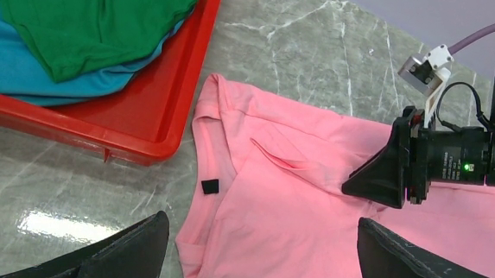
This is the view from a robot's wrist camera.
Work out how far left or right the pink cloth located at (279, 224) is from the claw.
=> Close to 0.4 inches to the right.
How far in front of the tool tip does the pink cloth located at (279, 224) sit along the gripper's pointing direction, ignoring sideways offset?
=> Something like 5.2 inches.
